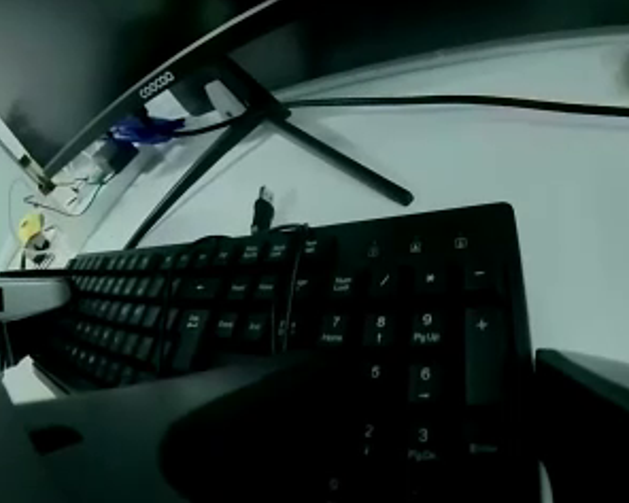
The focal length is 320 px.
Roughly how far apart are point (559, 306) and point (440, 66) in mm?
225

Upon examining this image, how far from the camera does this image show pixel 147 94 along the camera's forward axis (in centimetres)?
23.8

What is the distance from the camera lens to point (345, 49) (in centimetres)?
28.1

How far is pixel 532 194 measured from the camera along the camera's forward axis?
0.14 m

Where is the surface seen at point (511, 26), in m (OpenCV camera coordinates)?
(0.147, -0.181, 0.183)

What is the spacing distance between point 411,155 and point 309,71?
20.0 cm

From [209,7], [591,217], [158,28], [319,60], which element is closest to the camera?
[591,217]

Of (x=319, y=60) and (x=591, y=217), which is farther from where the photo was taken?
(x=319, y=60)

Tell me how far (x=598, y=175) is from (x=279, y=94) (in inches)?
13.90

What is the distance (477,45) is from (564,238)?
0.653 ft

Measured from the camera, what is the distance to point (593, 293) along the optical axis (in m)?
0.10

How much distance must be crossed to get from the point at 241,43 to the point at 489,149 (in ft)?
0.55

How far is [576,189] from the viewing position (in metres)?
0.12

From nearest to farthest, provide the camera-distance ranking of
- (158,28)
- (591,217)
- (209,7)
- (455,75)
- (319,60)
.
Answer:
(591,217), (209,7), (158,28), (455,75), (319,60)

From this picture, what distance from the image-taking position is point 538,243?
0.13 meters

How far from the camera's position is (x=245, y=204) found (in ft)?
0.90

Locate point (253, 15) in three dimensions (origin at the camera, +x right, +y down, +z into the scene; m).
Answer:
(-0.044, -0.130, 0.161)

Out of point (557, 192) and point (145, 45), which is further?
point (145, 45)

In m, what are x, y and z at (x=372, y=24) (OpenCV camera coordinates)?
(0.040, -0.202, 0.242)

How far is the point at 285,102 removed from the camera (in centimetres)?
33.6

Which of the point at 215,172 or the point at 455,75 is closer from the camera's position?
the point at 455,75

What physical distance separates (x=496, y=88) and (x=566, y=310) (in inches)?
6.66

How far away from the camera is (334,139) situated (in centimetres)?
25.7
